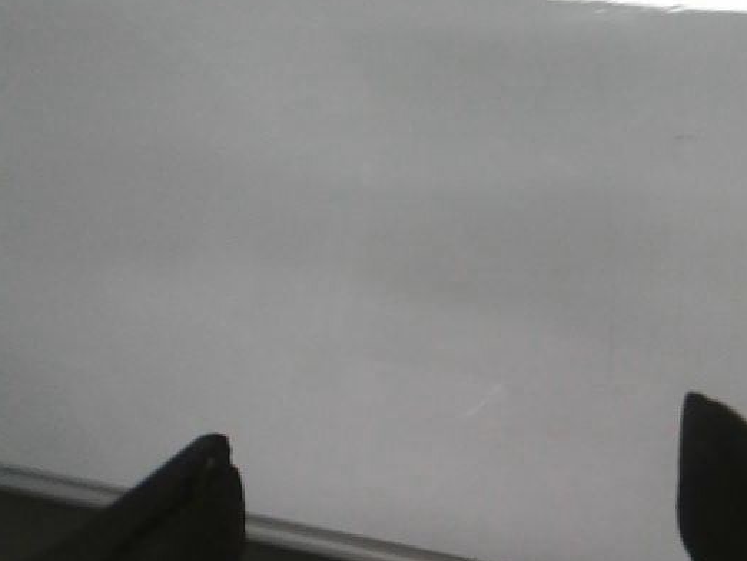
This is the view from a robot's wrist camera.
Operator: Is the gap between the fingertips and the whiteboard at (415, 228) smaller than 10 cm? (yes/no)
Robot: No
